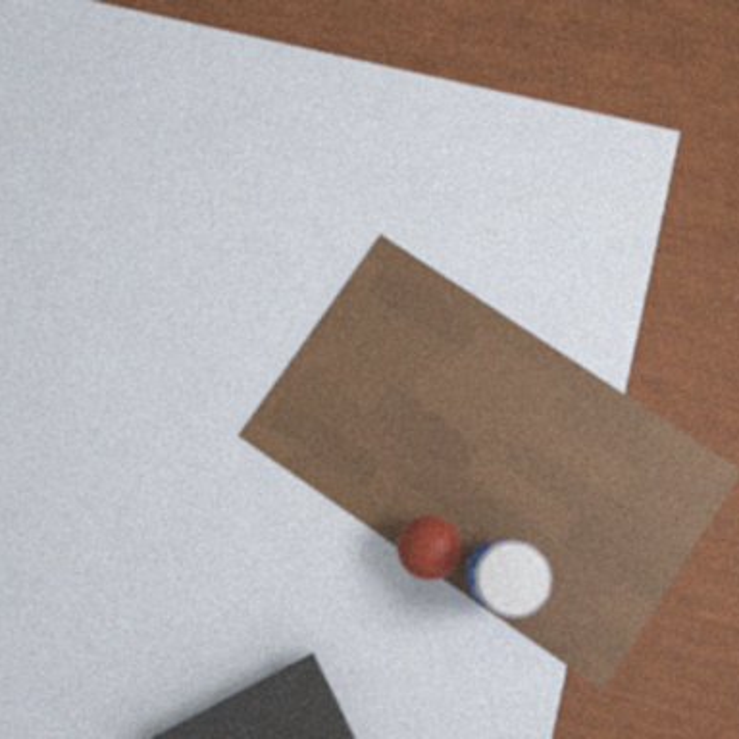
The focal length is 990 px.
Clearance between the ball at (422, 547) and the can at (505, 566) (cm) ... 1.3 centimeters
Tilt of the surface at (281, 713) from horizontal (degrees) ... 0°
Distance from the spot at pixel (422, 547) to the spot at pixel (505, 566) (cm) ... 9.1 centimeters
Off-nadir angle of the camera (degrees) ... 9°
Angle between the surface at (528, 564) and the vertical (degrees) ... 89°
